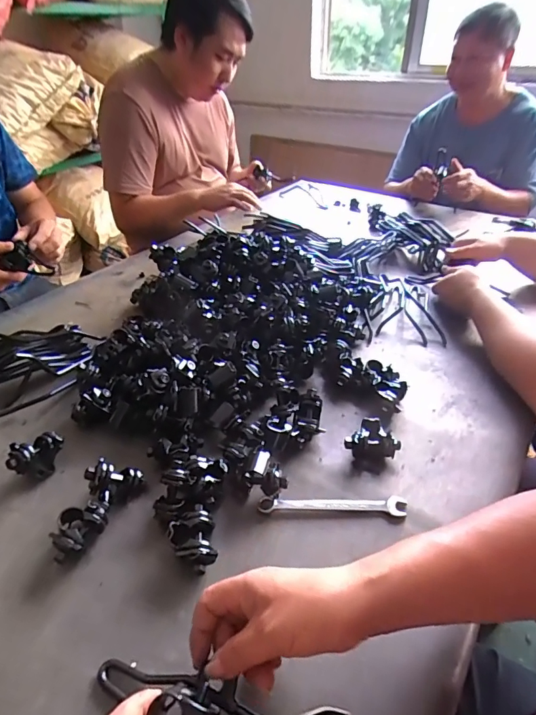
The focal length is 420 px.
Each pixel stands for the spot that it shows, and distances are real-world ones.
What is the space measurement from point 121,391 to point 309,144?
238.7cm

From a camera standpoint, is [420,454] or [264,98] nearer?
[420,454]

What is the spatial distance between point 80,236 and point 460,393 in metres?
1.883

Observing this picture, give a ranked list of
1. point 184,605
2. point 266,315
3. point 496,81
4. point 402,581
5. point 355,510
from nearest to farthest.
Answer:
point 402,581 < point 184,605 < point 355,510 < point 266,315 < point 496,81

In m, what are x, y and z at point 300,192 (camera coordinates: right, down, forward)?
(0.106, -0.540, 1.378)

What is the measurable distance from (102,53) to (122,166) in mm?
1104

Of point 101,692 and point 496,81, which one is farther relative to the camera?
point 496,81

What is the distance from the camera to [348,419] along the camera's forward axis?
0.607m

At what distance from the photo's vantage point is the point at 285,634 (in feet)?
0.962

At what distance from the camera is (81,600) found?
406 mm

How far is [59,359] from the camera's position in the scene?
665mm

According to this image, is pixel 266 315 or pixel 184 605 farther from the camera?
pixel 266 315

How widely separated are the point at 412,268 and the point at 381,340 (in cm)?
31.7

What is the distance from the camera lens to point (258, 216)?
1124mm

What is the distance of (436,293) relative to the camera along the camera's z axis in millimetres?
851

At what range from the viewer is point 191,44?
3.299 feet

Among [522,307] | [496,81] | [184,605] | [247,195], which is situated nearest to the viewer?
[184,605]

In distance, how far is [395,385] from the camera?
620 mm

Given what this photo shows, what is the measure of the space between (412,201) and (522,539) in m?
1.262

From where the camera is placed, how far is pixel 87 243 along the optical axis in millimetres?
2022

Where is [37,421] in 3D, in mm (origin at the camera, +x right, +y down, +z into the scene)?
(-327, 91, 595)

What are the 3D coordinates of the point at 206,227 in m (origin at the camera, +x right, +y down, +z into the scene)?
(-0.152, -0.322, 1.040)

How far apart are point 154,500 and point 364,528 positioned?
24.2 cm
